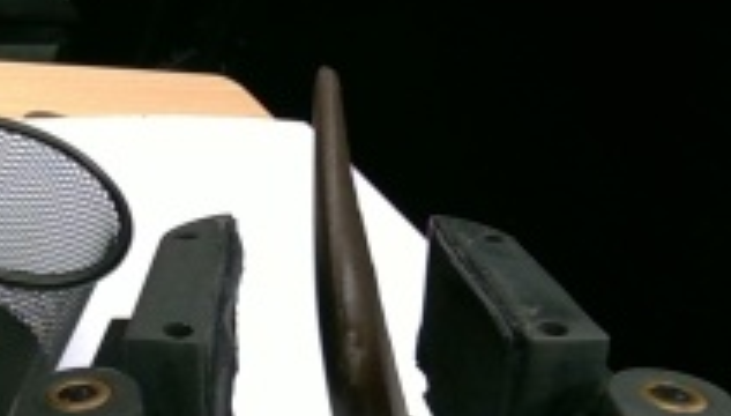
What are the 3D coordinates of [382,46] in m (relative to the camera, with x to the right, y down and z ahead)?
(0.027, -0.295, 1.432)

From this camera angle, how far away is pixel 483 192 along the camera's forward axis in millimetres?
1338

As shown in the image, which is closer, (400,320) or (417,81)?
(400,320)

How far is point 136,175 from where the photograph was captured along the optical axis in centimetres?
48.5

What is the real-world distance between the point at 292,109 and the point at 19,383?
1.33 meters

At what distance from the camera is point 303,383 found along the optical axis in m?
0.42

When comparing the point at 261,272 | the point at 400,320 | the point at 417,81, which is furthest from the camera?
the point at 417,81

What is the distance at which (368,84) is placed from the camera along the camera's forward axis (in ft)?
4.79

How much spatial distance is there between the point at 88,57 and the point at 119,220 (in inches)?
55.32

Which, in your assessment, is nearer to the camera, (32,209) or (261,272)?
(32,209)

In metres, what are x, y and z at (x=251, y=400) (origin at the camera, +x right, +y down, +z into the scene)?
(-0.060, 0.101, 0.382)

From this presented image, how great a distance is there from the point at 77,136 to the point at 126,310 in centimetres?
15.5

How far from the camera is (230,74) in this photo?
63.52 inches

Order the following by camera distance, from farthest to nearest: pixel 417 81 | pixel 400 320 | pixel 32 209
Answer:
pixel 417 81, pixel 400 320, pixel 32 209

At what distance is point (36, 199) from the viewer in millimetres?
293

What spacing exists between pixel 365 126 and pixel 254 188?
93.0 centimetres

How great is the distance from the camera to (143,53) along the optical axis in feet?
5.11

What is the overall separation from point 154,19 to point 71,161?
4.322 feet

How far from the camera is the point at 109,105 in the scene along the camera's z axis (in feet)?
1.88

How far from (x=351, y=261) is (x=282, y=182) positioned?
49.8cm

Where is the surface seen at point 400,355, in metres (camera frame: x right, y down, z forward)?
(0.022, 0.096, 0.490)

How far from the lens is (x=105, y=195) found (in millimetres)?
288
